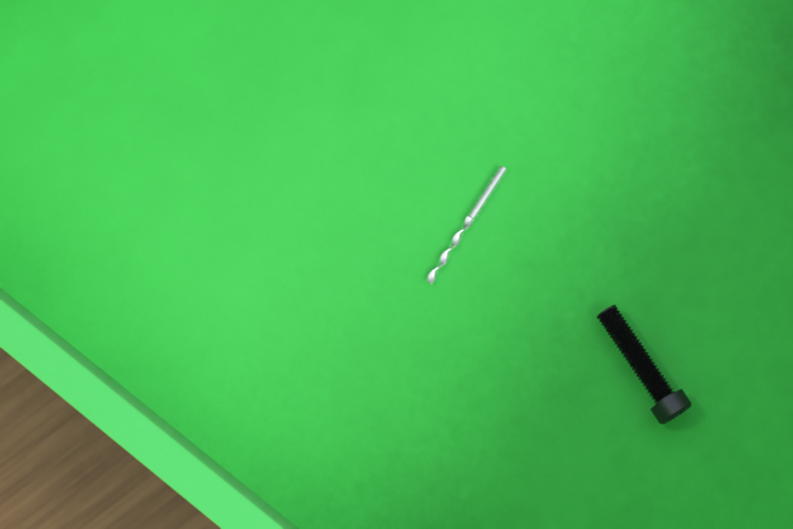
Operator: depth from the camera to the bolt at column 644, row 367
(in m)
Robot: 0.418
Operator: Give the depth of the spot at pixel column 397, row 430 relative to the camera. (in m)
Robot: 0.426
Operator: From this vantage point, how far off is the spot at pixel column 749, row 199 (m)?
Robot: 0.442
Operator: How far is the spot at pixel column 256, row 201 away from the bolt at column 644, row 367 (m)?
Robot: 0.146
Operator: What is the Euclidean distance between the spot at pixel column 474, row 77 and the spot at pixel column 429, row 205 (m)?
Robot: 0.051
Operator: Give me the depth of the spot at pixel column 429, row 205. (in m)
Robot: 0.448
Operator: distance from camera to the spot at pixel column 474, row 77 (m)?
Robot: 0.461
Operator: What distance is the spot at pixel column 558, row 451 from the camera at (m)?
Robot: 0.421
